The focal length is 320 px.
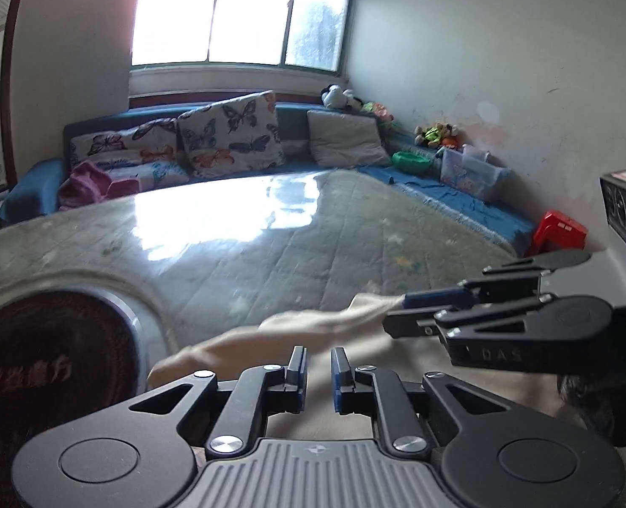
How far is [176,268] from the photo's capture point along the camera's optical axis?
0.290 metres

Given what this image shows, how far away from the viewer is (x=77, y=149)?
1.214 m

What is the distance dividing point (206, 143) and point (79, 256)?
148.9 centimetres

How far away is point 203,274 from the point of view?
287 millimetres

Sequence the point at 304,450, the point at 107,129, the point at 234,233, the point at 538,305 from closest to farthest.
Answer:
the point at 304,450, the point at 538,305, the point at 234,233, the point at 107,129

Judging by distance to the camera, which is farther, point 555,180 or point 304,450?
point 555,180

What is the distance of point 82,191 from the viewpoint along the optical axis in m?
1.031

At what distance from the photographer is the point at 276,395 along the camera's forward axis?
0.093 meters

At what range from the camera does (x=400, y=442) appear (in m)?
0.057

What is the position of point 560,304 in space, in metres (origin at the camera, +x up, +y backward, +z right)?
(-0.022, -0.120, 0.124)

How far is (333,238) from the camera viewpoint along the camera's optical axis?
0.384m

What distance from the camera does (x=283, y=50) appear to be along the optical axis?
2.404m

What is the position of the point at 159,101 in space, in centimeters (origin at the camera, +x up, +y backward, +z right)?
(103.5, -174.8, -102.0)

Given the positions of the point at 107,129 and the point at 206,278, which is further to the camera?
the point at 107,129

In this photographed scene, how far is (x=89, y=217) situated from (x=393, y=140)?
2.299 m

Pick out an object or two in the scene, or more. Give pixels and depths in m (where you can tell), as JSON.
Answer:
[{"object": "glass-topped table", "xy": [275, 243]}, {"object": "cream garment", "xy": [317, 332], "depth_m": 0.200}, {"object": "blue sofa", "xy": [294, 134], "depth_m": 2.003}, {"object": "red stool", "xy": [558, 234], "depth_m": 1.295}]

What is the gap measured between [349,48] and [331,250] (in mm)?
3061

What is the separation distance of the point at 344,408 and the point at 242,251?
0.257m
